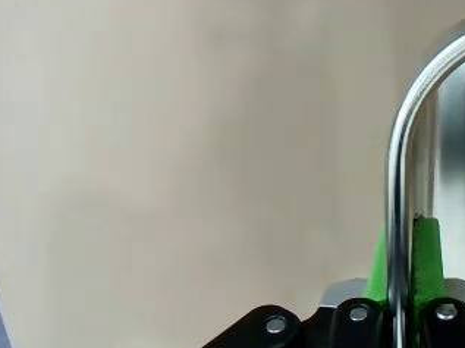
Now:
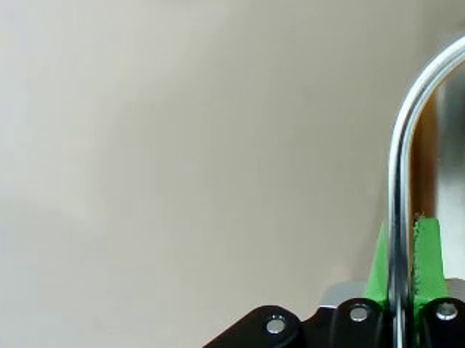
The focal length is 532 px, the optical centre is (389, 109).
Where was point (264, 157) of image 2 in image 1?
[285, 81]
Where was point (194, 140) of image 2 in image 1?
[243, 69]
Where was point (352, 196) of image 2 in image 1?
[336, 106]
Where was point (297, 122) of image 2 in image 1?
[306, 59]
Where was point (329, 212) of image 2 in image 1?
[321, 117]
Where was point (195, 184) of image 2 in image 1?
[241, 98]
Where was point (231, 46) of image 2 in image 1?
[271, 13]
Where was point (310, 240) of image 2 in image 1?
[308, 136]
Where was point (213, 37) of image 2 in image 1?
[261, 8]
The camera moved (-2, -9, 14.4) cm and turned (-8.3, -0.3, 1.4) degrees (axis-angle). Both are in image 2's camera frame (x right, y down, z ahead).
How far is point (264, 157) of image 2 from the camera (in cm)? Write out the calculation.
In image 1: (285, 81)
Lens distortion: small
With the camera's turn undone = (285, 81) rotated by (8.3, 0.3, -1.4) degrees = (284, 5)
Shift in y = 5 - 157 = -152 px
Pixels from centre = 5 - 109 = -104 px
Depth = (focal length * move down - pixels from centre * move ahead) / shift = (532 * (-9) - (-104) * 14.4) / (-152) = (-4788 - (-1497.6)) / (-152) = -3290.4 / (-152) = 21.6 cm
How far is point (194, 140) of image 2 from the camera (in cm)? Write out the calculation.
In image 1: (243, 69)
Lens distortion: too large to triangulate
Estimated depth ~ 21.3 cm
